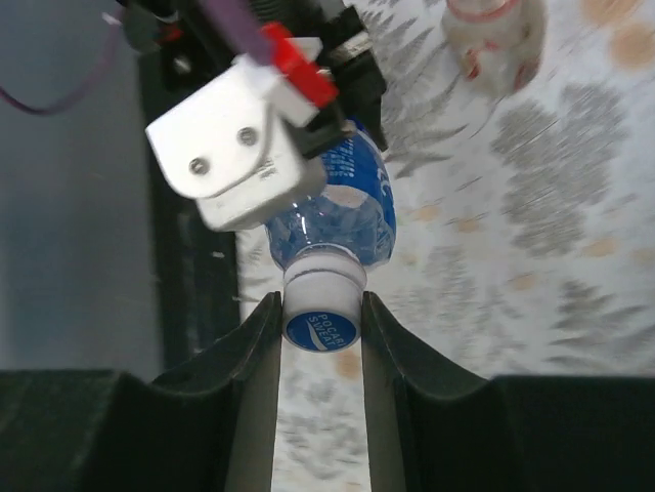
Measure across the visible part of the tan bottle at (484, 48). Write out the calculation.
Physical size: about 5.9 cm
Edge pixels: (451, 48), (542, 48)
Apparent size = 542 - 451 = 91 px
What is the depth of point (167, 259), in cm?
47.2
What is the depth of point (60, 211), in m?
0.559
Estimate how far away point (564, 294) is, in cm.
30.3
